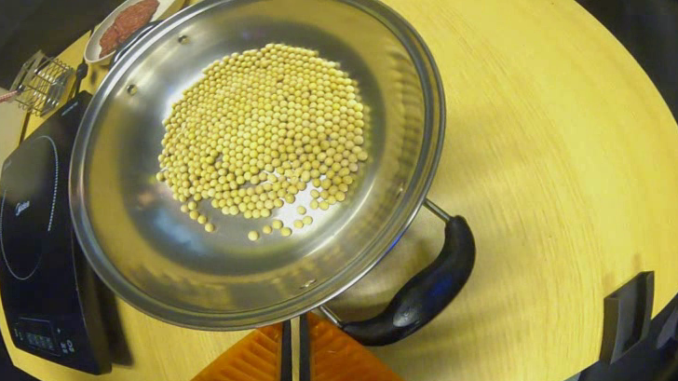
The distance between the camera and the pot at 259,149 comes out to 19.7 cm.
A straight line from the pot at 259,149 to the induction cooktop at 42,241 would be 25.2 cm long.
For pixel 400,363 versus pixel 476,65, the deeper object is pixel 476,65.
